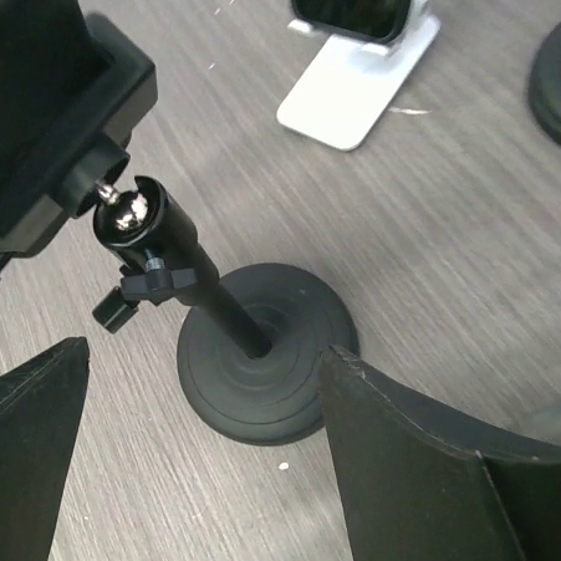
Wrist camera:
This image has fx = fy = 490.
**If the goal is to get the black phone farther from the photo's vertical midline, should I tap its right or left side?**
Left.

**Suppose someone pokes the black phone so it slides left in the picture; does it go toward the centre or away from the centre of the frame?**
Toward the centre.

